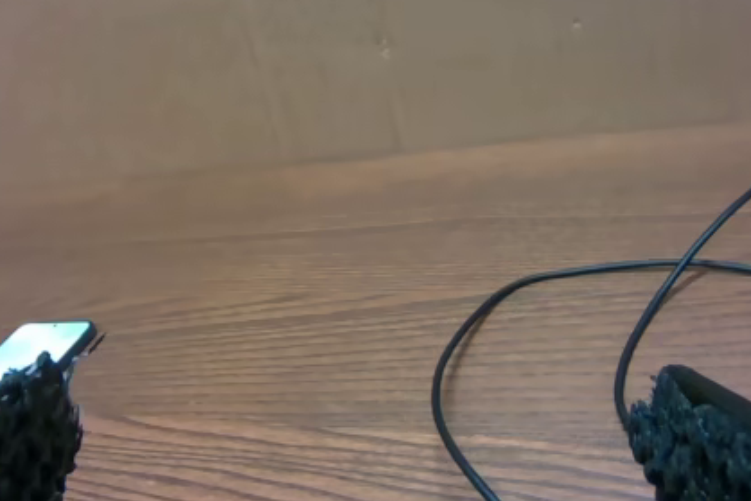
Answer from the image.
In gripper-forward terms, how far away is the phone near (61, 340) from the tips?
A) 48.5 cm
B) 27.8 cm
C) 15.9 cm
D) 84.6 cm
B
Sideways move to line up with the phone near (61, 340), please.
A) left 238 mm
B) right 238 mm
A
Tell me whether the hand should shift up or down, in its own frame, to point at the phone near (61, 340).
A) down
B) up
A
